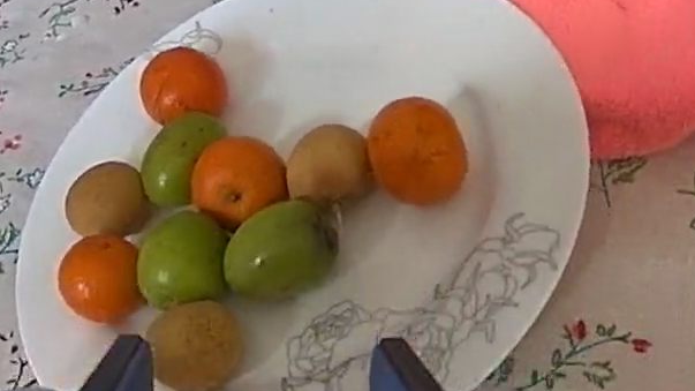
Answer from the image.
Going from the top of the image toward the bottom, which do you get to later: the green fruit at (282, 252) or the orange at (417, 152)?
the green fruit
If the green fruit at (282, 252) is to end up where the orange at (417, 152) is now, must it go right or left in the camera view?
right
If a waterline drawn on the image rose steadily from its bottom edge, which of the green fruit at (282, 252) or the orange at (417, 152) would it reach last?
the orange
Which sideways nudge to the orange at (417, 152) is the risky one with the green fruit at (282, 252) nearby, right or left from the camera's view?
left
